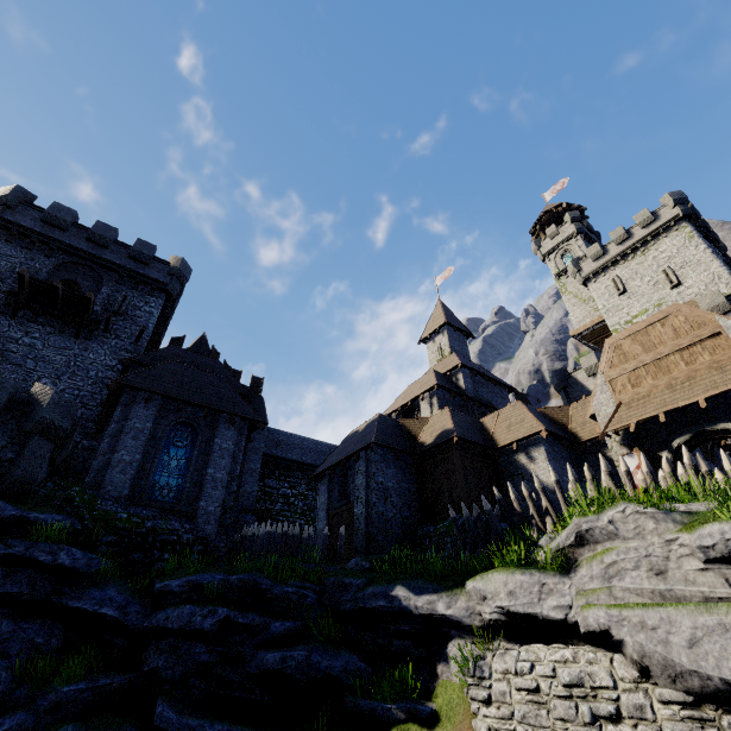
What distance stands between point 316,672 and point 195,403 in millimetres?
12405

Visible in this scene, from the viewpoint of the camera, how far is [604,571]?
8325mm

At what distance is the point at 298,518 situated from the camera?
106ft

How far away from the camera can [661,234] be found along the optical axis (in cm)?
3763

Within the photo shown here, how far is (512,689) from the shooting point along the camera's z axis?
8347 mm

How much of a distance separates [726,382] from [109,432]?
939 inches

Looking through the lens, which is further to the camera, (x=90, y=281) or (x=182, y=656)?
(x=90, y=281)

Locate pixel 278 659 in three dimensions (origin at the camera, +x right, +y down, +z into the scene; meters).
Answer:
(-2.37, 7.99, 10.43)

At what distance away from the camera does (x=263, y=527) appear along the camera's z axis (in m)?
16.6

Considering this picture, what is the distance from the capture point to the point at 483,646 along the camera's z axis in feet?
31.3

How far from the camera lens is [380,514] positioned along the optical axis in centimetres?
1871

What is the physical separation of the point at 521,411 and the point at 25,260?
3095cm

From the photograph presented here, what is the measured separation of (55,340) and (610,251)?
49.6m

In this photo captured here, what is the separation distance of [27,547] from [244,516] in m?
12.1

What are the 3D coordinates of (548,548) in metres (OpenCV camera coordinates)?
(4.51, 4.52, 9.52)

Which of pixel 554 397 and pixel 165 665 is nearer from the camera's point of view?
pixel 165 665

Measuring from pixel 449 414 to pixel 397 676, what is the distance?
13.9 meters

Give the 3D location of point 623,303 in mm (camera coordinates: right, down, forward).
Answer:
(26001, -6224, 38677)

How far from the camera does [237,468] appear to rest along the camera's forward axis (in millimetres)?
18638

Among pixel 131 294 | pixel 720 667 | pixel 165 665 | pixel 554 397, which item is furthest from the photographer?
pixel 554 397

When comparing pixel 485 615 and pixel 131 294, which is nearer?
pixel 485 615

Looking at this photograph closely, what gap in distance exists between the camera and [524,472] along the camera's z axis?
19.4m

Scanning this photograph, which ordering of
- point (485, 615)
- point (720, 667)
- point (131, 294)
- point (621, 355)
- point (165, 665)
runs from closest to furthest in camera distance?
point (720, 667), point (485, 615), point (165, 665), point (621, 355), point (131, 294)
